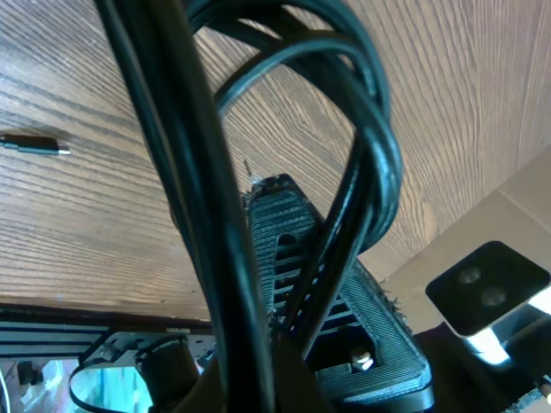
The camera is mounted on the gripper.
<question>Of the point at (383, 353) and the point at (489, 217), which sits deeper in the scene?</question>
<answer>the point at (489, 217)</answer>
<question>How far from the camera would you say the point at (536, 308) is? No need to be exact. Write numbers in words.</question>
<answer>fourteen centimetres</answer>
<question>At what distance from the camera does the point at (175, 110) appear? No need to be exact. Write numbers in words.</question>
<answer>five centimetres</answer>
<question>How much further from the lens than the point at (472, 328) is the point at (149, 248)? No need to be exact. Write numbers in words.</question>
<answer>twenty-two centimetres</answer>
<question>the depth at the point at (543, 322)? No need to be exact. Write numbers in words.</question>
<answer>fourteen centimetres</answer>
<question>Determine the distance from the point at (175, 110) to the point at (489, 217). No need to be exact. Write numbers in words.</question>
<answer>ninety-four centimetres</answer>
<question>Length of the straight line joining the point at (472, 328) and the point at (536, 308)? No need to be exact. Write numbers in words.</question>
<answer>two centimetres</answer>
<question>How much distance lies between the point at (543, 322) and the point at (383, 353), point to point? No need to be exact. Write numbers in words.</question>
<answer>six centimetres</answer>
